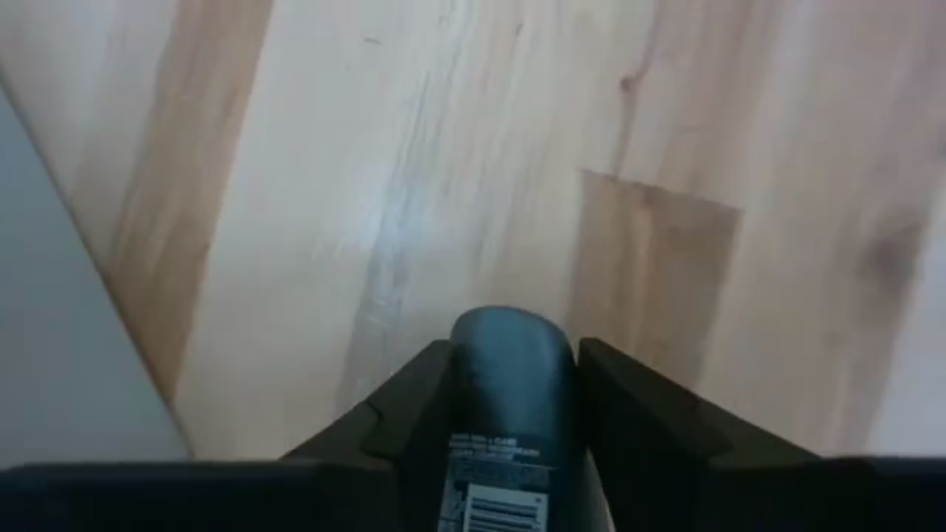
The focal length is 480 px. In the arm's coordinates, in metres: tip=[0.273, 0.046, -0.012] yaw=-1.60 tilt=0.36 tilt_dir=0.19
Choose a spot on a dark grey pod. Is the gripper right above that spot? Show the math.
Dark grey pod: pixel (509, 392)
Spot straight below the gripper: (520, 353)
Gap right in the image ≈ -0.002 m
Gap up in the image ≈ -0.004 m
Image right, in the arm's axes = (cos(yaw), sin(yaw)) = (cos(-1.60), sin(-1.60)) = (-0.029, -1.000)
Image up, in the arm's axes = (-sin(yaw), cos(yaw)) = (1.000, -0.029)
Move = gap right × image right + gap up × image up = -0.002 × (-0.029, -1.000) + (-0.004) × (1.000, -0.029) = (-0.004, 0.002) m
Target = tip + move = (0.273, 0.046) + (-0.004, 0.002) = (0.269, 0.048) m
Length of the move = √((-0.004)² + 0.002²) = 0.004 m
Lined up (within 0.02 m)? 0.004 < 0.02, so yes
